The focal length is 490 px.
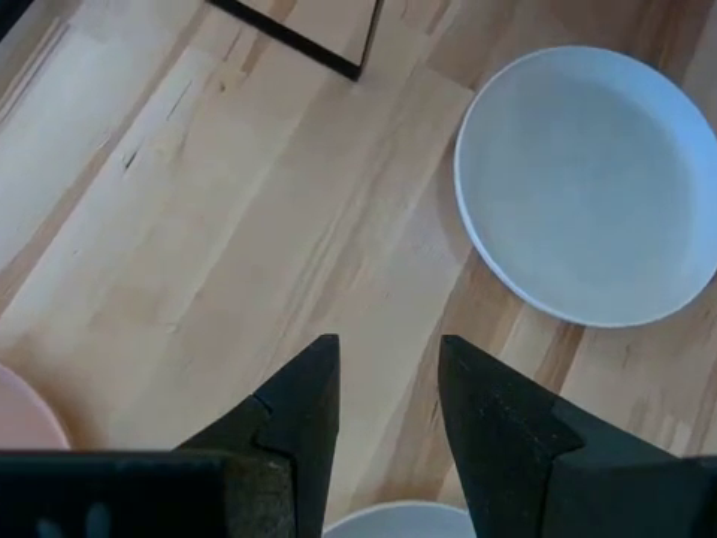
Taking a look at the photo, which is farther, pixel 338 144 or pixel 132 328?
pixel 338 144

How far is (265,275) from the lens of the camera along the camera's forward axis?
290 millimetres

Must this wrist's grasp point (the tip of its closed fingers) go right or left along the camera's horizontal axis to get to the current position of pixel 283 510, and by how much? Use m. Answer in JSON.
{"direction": "left", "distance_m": 0.017}

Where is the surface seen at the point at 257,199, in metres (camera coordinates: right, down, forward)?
(-0.062, -0.043, 0.298)

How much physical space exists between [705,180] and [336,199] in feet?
0.827

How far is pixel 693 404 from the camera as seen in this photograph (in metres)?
0.311

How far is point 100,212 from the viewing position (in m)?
0.284

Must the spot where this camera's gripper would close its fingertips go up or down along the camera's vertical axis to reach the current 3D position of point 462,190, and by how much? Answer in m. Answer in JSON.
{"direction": "up", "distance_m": 0.068}

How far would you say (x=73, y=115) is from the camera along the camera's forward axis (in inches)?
11.50

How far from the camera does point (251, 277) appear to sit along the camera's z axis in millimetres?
289

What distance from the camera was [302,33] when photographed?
1.061ft

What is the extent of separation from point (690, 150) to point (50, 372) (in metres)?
0.432

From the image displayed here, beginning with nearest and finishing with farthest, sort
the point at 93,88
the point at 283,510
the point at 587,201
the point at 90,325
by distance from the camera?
1. the point at 283,510
2. the point at 90,325
3. the point at 93,88
4. the point at 587,201

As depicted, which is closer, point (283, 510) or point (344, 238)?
point (283, 510)

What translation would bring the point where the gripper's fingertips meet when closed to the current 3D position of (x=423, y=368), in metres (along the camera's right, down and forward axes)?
(0.031, 0.040, 0.183)

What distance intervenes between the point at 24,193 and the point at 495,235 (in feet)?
0.940

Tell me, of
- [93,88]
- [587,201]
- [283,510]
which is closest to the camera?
[283,510]

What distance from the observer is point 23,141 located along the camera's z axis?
11.22 inches

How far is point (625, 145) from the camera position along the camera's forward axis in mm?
338

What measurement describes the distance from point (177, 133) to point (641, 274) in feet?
1.027

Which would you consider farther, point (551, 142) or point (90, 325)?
point (551, 142)

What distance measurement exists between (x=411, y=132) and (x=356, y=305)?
0.121 meters

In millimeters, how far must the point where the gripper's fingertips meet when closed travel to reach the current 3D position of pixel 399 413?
189

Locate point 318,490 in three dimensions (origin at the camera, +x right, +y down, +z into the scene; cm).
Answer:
(-0.6, 3.6, 7.7)

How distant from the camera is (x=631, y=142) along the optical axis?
13.34 inches

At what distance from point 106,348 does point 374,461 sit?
0.166 m

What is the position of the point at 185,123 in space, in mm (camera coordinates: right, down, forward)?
(-108, -91, 301)
